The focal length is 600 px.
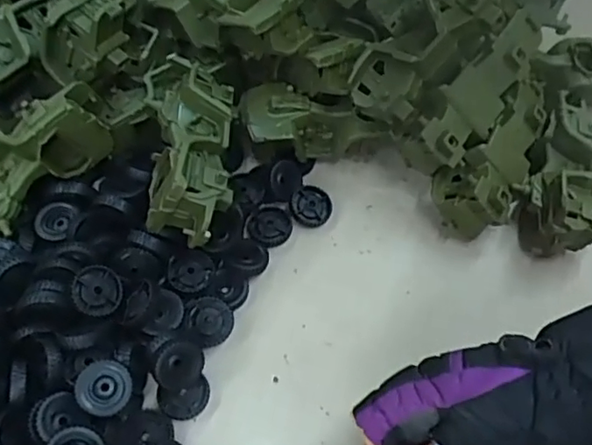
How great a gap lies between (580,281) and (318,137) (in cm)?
30.6

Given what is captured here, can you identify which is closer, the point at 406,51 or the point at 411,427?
the point at 411,427

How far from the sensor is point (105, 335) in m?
0.502

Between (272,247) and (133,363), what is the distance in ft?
0.572

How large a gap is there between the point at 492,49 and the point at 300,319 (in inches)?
12.79

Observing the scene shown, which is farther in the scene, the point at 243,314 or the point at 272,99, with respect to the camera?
the point at 272,99

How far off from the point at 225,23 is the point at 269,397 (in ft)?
1.181

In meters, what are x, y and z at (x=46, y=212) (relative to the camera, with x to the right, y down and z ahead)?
(-0.235, -0.010, 0.563)

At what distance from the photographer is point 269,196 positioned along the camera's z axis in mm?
631

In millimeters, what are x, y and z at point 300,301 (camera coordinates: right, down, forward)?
(5, 77, 576)

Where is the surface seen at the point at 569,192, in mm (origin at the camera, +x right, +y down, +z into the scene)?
(263, -29, 572)

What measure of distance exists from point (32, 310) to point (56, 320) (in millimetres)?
21

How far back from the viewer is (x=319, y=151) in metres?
0.659

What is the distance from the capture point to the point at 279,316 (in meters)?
0.566

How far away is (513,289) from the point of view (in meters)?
0.592

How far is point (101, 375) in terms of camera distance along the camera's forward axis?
0.474m

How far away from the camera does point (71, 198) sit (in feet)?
1.854

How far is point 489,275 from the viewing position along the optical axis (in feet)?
1.977

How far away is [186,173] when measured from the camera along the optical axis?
51.8 cm

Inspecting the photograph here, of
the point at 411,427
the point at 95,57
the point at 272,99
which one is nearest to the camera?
the point at 411,427

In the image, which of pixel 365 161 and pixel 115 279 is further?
pixel 365 161

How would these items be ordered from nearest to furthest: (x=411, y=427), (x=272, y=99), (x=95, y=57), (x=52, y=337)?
(x=411, y=427)
(x=52, y=337)
(x=95, y=57)
(x=272, y=99)

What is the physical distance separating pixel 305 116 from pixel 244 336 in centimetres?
23.7
